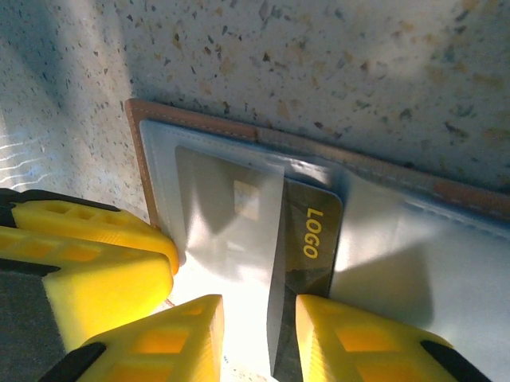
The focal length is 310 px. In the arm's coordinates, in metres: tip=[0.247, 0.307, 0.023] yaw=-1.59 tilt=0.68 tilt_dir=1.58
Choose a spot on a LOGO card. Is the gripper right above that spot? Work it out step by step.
LOGO card: pixel (310, 238)
Where the gripper would land: (277, 293)
Offset right in the image: about 0.010 m
Offset up in the image: about 0.026 m
Image right, in the arm's axes = (cos(yaw), sin(yaw)) = (cos(-1.59), sin(-1.59)) = (-0.019, -1.000)
Image up, in the arm's axes = (-sin(yaw), cos(yaw)) = (1.000, -0.019)
Move = offset right * image right + offset up * image up = 0.010 * (-0.019, -1.000) + 0.026 * (1.000, -0.019) = (0.026, -0.010) m
New position = tip + move = (0.247, 0.307) + (0.026, -0.010) = (0.273, 0.297) m
Distance to move = sqrt(0.026^2 + (-0.010)^2) = 0.028 m
Lined up (within 0.02 m)? 0.028 >= 0.02, so no
